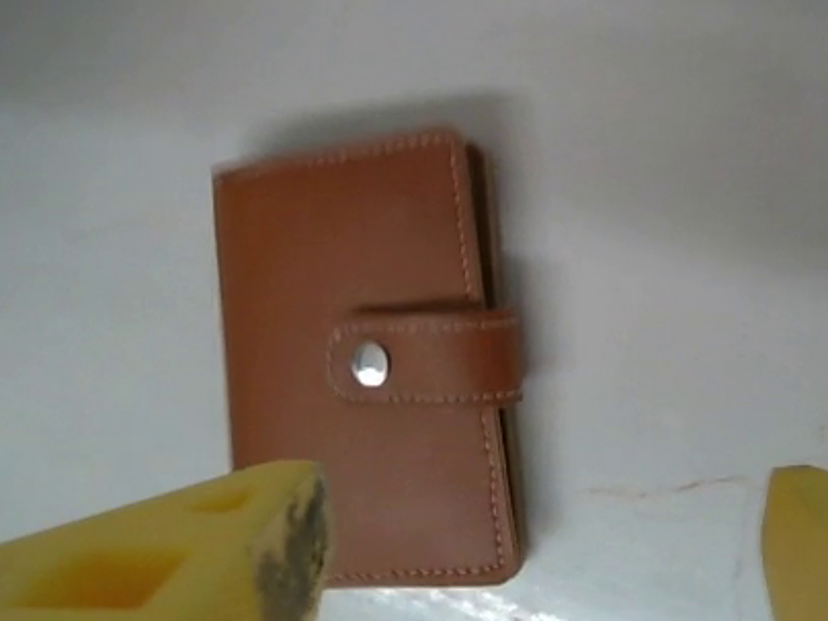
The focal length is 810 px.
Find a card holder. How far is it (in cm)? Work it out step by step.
Pixel: (371, 345)
Endpoints: (358, 143), (390, 585)
Size in pixels = √((390 − 358)² + (585 − 143)²) = 443 px
True size ≈ 10.3 cm
Depth = focal length × true size / size in pixels = 810 × 10.3 / 443 = 18.8 cm
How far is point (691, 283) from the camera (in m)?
0.184
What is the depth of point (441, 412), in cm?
18.1
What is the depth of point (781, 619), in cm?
9.1
